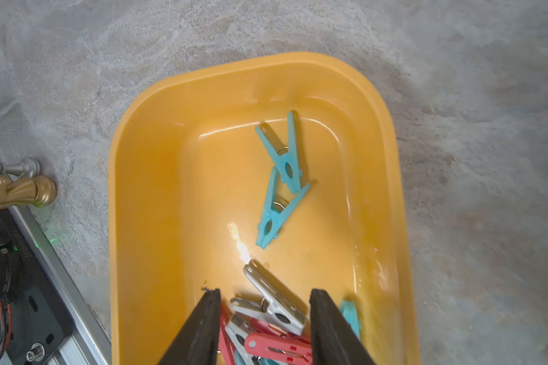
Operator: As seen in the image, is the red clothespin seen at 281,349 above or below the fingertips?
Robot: The red clothespin seen at 281,349 appears below the fingertips in the image.
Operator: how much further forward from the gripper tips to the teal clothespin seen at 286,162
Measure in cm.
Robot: The along-axis distance from the fingertips to the teal clothespin seen at 286,162 works out to 9.8 centimetres.
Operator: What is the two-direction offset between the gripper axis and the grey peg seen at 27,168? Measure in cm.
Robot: The sideways and vertical offset from the gripper's axis to the grey peg seen at 27,168 is 24.5 centimetres left and 2.7 centimetres down.
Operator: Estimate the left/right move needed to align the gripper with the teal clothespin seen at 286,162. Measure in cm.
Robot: With respect to the gripper tips, the lateral displacement of the teal clothespin seen at 286,162 is 1.4 centimetres right.
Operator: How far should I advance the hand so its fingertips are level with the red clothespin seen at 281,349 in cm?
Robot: Along where the gripper points, the separation between its tips and the red clothespin seen at 281,349 is 3.2 centimetres.
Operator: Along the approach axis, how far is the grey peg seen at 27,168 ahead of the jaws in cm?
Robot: Measured along the approach axis, the fingertips are short of the grey peg seen at 27,168 by 15.4 centimetres.
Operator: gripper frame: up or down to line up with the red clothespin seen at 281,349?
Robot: To aim directly at the red clothespin seen at 281,349, the end effector must shift, in its own frame, down.
